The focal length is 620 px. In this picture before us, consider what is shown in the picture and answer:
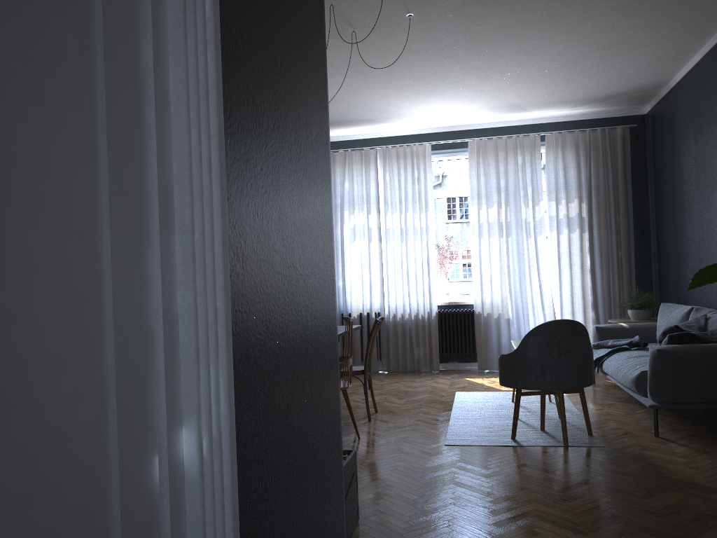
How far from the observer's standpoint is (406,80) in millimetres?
5886

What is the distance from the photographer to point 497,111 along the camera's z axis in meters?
7.06

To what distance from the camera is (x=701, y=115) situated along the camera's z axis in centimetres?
549

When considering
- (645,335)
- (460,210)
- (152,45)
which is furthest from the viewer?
(460,210)

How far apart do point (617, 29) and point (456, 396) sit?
3386 mm

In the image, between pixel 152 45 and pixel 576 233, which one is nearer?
pixel 152 45

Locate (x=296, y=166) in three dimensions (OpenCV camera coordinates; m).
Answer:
(-0.18, -0.33, 1.82)

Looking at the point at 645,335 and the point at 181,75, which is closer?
the point at 181,75

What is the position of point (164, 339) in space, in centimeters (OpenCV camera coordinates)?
(-32, 10, 103)

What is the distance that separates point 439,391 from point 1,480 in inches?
221

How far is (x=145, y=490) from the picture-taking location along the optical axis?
0.98 m

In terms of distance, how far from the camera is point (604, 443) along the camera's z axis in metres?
3.98

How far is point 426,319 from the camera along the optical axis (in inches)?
296

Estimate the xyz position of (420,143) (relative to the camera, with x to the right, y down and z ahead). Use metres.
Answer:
(0.76, -1.65, 7.57)

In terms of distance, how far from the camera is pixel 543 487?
126 inches

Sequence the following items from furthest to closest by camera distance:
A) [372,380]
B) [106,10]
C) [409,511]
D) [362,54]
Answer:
[372,380], [362,54], [409,511], [106,10]

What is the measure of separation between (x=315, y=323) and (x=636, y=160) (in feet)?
21.3

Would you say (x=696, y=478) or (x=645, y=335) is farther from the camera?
(x=645, y=335)

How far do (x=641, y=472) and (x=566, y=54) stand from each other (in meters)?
3.60

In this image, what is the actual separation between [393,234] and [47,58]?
6.85 m

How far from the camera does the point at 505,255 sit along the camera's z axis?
24.2 ft

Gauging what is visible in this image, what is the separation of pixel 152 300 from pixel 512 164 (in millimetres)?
6853

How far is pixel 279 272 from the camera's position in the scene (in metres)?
1.62
